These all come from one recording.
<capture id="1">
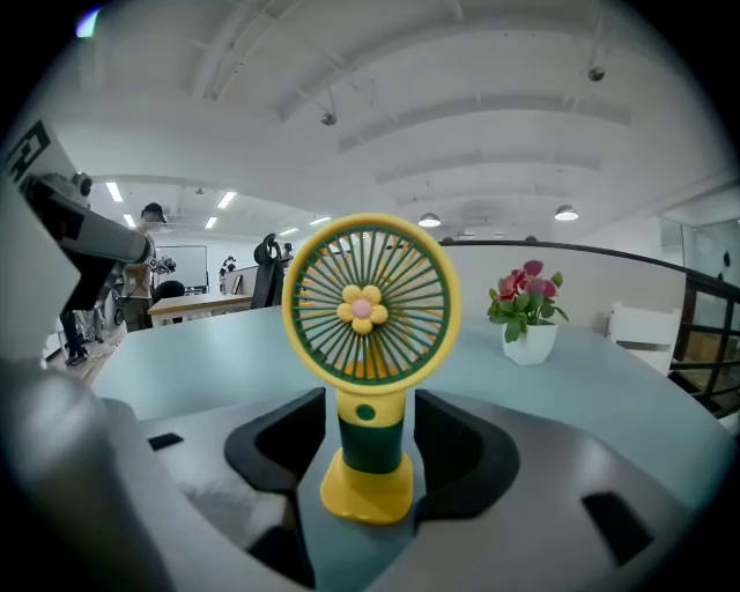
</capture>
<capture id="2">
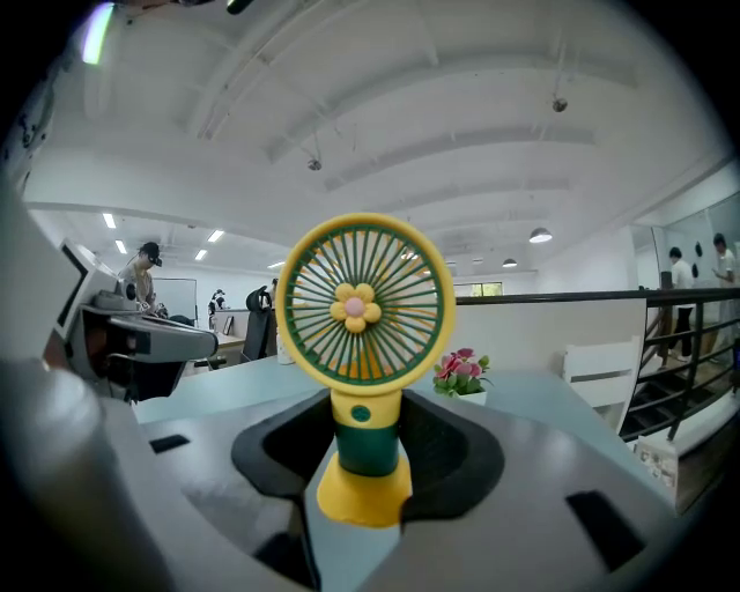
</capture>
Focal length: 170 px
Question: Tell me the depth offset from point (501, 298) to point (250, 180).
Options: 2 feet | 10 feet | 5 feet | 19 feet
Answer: 5 feet

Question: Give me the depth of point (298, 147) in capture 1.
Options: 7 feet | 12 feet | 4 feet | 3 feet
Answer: 7 feet

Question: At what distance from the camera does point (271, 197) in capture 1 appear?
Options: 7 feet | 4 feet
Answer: 7 feet

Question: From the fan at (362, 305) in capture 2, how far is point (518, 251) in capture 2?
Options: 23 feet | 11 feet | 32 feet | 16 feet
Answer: 23 feet

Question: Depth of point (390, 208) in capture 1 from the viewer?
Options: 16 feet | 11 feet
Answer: 16 feet

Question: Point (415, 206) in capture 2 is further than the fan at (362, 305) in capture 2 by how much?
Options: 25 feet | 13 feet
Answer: 13 feet

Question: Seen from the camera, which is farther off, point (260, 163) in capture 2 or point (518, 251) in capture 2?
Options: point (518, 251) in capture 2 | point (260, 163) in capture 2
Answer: point (518, 251) in capture 2

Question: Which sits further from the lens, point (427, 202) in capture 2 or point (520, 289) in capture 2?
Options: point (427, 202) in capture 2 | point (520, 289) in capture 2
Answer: point (520, 289) in capture 2

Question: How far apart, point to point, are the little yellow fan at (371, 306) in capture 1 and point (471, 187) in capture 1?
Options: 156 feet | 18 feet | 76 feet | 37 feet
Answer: 18 feet

